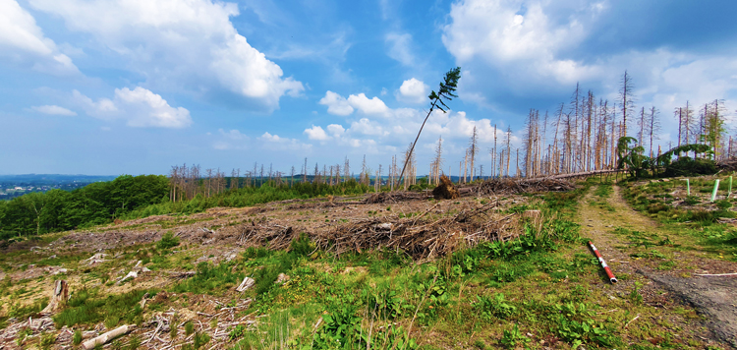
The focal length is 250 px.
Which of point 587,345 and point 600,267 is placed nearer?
point 587,345

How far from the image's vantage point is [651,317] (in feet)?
11.2

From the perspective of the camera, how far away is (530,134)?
139 ft

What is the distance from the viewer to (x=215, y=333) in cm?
444

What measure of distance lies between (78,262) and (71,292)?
706cm

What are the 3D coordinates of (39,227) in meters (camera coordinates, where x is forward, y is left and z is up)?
(40.19, 52.08, -8.33)

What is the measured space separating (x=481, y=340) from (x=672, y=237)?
741cm

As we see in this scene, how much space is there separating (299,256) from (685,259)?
30.2 ft

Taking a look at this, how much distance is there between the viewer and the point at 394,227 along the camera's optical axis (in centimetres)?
782

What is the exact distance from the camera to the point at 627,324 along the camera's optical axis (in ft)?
10.8

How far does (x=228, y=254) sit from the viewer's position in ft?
31.3

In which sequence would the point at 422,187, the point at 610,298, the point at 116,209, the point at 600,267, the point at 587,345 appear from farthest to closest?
the point at 116,209
the point at 422,187
the point at 600,267
the point at 610,298
the point at 587,345

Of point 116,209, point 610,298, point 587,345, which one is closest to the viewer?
point 587,345

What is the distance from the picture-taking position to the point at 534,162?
42.1 m

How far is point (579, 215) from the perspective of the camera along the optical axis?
10.2 m

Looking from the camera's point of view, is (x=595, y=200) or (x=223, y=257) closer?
(x=223, y=257)

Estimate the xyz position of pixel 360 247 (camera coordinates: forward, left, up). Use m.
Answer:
(7.92, 0.26, -2.26)

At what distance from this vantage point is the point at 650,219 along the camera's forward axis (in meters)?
9.10

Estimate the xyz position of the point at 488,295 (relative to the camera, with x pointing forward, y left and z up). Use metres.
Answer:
(4.54, -2.15, -2.15)

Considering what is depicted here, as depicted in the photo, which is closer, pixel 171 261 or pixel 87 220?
pixel 171 261

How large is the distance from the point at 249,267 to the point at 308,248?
182cm

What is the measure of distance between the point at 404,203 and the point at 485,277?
11345mm

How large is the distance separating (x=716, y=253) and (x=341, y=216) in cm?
1192
